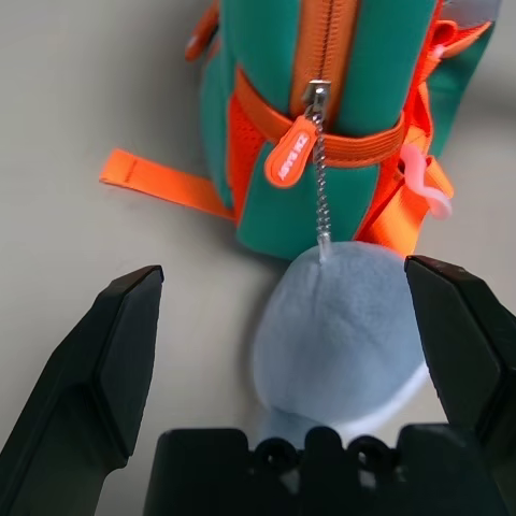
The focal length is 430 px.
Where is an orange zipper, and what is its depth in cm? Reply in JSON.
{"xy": [326, 20], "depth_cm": 13.6}
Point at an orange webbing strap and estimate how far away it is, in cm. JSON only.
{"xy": [396, 228], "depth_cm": 20.8}
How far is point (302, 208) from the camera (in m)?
0.19
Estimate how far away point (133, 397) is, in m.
0.10
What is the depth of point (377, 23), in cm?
13.5
